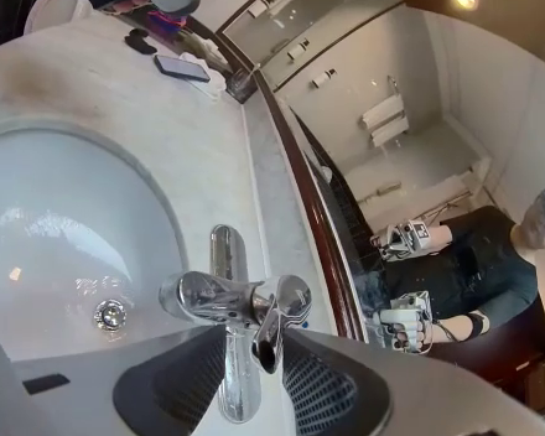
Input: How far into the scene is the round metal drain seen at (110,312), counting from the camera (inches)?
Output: Estimated at 8.6 inches.
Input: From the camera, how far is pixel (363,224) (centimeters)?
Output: Depth: 168.5 centimeters.
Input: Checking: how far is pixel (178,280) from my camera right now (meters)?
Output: 0.098 meters.
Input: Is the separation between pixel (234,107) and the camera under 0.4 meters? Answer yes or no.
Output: No.
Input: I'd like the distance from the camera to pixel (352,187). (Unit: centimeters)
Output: The depth is 176.8 centimeters.
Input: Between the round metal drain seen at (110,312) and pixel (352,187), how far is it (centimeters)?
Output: It comes to 191.9 centimeters.
